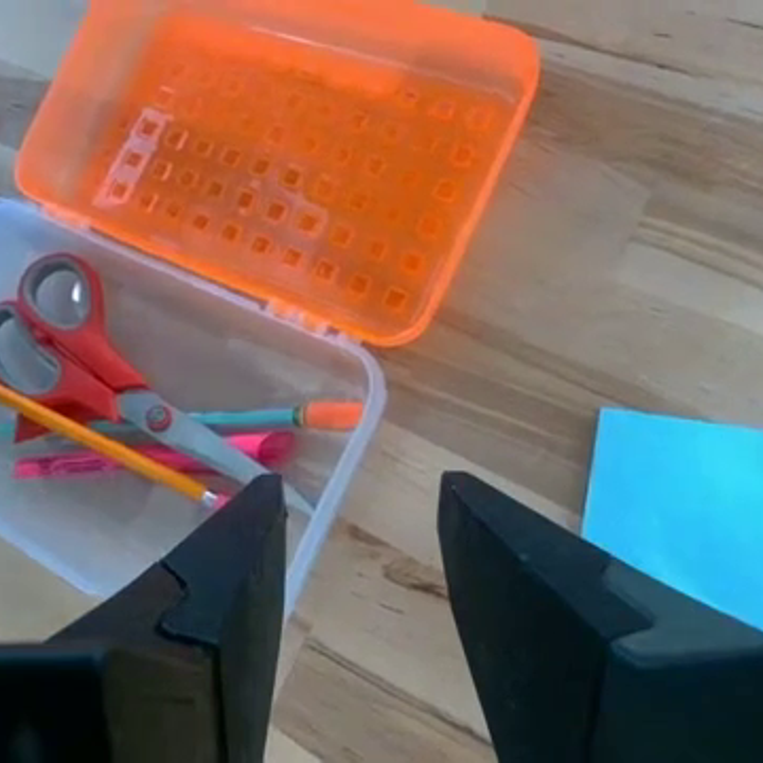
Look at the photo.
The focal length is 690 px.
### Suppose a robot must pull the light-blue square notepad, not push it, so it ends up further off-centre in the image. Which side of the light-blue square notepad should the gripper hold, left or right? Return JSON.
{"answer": "right"}

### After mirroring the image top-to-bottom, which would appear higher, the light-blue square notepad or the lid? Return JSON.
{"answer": "the light-blue square notepad"}

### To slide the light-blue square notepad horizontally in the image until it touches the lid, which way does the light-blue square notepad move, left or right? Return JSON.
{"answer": "left"}

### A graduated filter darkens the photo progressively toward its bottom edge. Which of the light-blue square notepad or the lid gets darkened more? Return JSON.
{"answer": "the light-blue square notepad"}

